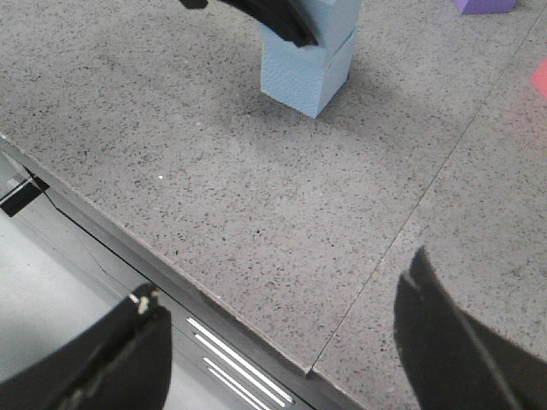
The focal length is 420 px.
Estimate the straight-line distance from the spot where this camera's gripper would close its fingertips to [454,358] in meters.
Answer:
0.048

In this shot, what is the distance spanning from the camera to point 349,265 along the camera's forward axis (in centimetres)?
30.7

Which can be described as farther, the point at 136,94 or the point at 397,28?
the point at 397,28

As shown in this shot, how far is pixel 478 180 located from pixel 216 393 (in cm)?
88.3

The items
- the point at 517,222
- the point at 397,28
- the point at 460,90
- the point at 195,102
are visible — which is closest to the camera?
the point at 517,222

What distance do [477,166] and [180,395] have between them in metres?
0.918

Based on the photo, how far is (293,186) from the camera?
0.340 m

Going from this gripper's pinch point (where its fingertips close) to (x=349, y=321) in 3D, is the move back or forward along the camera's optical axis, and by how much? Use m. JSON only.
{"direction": "forward", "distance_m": 0.168}

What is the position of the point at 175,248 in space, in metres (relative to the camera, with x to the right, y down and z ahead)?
(-0.069, 0.039, 0.306)

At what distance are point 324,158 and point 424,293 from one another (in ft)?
0.864

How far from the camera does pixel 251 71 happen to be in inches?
16.09

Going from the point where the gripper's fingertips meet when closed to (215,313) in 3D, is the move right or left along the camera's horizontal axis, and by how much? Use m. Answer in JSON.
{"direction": "left", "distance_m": 0.044}

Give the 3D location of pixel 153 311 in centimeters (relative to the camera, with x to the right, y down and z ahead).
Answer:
(-2.9, 2.8, 10.3)

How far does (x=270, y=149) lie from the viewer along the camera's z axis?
359 mm

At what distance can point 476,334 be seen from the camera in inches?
3.23

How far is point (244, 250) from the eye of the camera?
0.308 meters

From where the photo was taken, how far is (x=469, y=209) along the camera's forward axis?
0.338 meters

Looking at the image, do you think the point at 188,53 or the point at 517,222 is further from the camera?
the point at 188,53

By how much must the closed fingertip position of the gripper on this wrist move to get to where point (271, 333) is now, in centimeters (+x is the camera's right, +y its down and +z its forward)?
(-0.3, 5.9, 16.1)

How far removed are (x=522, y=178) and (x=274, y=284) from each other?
231 millimetres

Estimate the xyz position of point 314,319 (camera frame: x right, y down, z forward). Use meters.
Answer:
(0.029, 0.084, 0.284)

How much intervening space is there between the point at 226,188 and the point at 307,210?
0.220 ft

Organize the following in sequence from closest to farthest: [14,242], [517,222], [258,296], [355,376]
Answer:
[355,376] → [258,296] → [517,222] → [14,242]

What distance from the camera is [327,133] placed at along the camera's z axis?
1.220 feet

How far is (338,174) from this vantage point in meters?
0.349

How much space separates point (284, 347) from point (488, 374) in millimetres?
218

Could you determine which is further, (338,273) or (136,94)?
(136,94)
